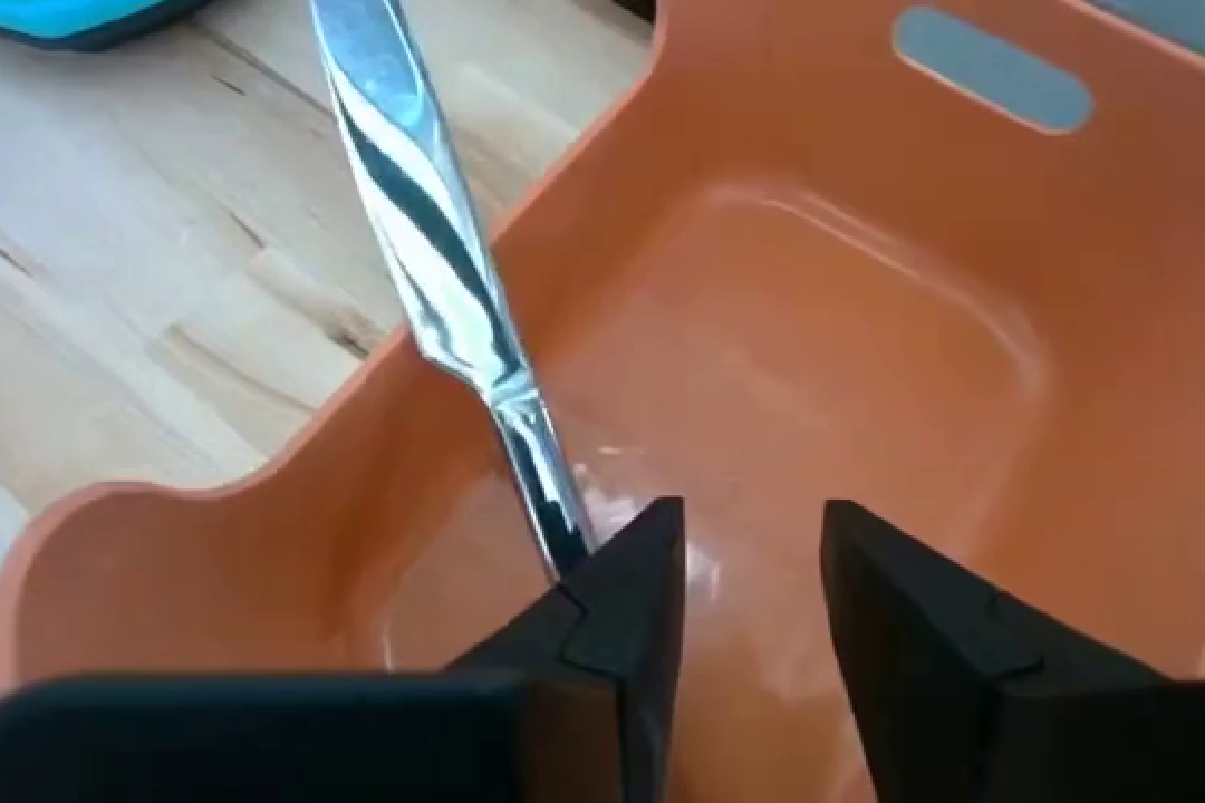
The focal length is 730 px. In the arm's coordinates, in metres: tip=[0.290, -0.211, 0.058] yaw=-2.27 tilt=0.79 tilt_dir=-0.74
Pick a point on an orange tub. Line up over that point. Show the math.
Orange tub: pixel (1134, 291)
Going straight down, the gripper lands at: (722, 605)
Offset right in the image ≈ 0.091 m
Offset up in the image ≈ 0.063 m
Image right, in the arm's axes = (cos(yaw), sin(yaw)) = (cos(-2.27), sin(-2.27)) = (-0.644, -0.765)
Image up, in the arm's axes = (-sin(yaw), cos(yaw)) = (0.765, -0.644)
Move = offset right * image right + offset up * image up = 0.091 * (-0.644, -0.765) + 0.063 * (0.765, -0.644) = (-0.010, -0.110) m
Target = tip + move = (0.290, -0.211) + (-0.010, -0.110) = (0.280, -0.321) m
Distance to move = sqrt((-0.010)^2 + (-0.110)^2) = 0.110 m
Lined up before moving (within 0.02 m)? 0.110 >= 0.02, so no
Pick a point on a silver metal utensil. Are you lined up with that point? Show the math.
Silver metal utensil: pixel (431, 224)
Going straight down, the gripper lands at: (722, 605)
Offset right in the image ≈ -0.056 m
Offset up in the image ≈ 0.051 m
Image right, in the arm's axes = (cos(yaw), sin(yaw)) = (cos(-2.27), sin(-2.27)) = (-0.644, -0.765)
Image up, in the arm's axes = (-sin(yaw), cos(yaw)) = (0.765, -0.644)
Move = offset right * image right + offset up * image up = -0.056 * (-0.644, -0.765) + 0.051 * (0.765, -0.644) = (0.075, 0.010) m
Target = tip + move = (0.290, -0.211) + (0.075, 0.010) = (0.365, -0.201) m
Distance to move = sqrt(0.075^2 + 0.010^2) = 0.076 m
Lined up (within 0.02 m)? 0.076 >= 0.02, so no
